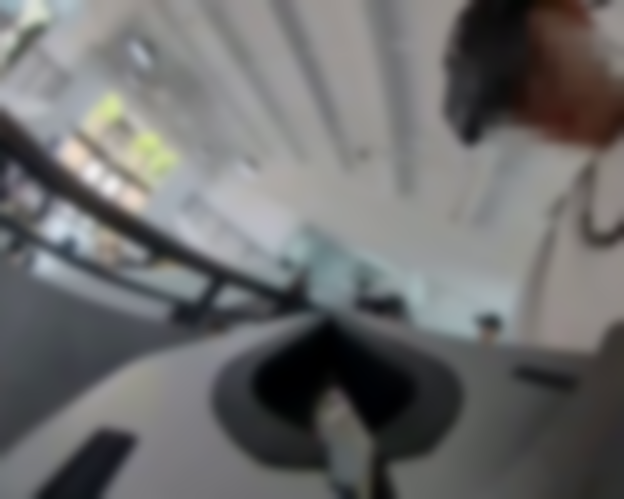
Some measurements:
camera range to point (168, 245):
68.4 cm
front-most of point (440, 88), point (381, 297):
Point (381, 297)
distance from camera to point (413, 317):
31.4 cm
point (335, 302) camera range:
27.3 cm
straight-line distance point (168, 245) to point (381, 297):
73.2 cm
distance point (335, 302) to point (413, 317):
14.5 cm
